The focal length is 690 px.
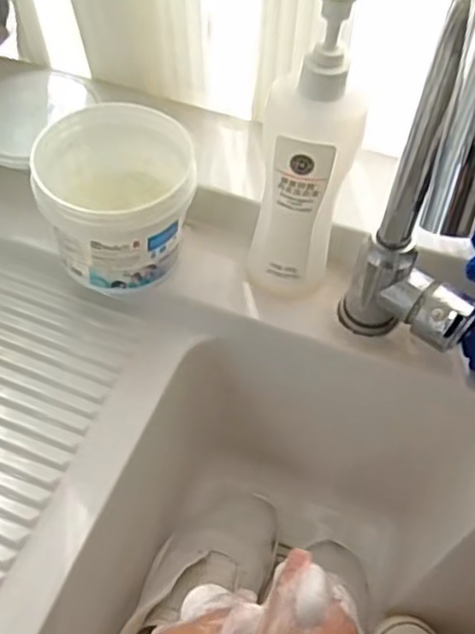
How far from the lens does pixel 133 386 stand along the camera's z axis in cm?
54.7

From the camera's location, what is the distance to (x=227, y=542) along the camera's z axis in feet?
1.90

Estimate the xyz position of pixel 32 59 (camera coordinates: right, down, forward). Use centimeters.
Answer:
(-20.3, -24.6, 70.7)

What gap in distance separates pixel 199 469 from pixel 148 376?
14.7 centimetres

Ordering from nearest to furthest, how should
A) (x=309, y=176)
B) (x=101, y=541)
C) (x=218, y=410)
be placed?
(x=309, y=176), (x=101, y=541), (x=218, y=410)

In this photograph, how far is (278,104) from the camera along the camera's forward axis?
0.48 metres

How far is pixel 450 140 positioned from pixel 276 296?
0.997ft

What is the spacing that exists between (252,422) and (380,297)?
179mm

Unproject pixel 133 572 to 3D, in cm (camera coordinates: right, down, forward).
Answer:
(-9.2, 22.9, 58.1)

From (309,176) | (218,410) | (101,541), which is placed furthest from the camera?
(218,410)

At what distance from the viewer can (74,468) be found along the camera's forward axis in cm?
49.5

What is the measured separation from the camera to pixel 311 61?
46.0cm

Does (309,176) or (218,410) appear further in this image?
(218,410)

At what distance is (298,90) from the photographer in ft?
1.55

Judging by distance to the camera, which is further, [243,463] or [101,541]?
[243,463]

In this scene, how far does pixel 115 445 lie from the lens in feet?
1.68

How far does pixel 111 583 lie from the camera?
557 mm

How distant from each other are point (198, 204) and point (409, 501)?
33.6 cm

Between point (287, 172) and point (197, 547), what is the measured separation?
0.31 m

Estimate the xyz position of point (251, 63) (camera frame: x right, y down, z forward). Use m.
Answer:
(0.009, -0.210, 0.635)

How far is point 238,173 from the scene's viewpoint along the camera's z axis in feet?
2.28

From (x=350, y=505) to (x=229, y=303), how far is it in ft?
0.81
